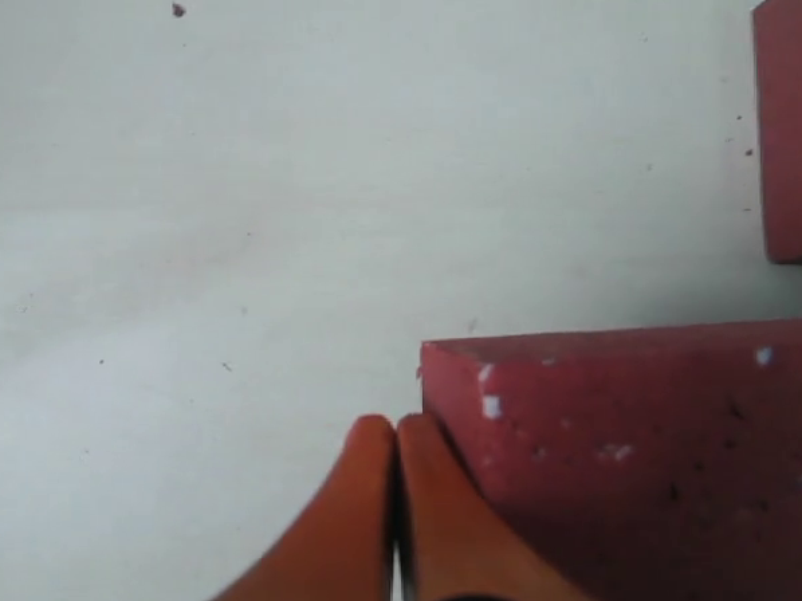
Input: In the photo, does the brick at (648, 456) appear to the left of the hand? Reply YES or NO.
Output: NO
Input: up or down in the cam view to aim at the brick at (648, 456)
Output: up
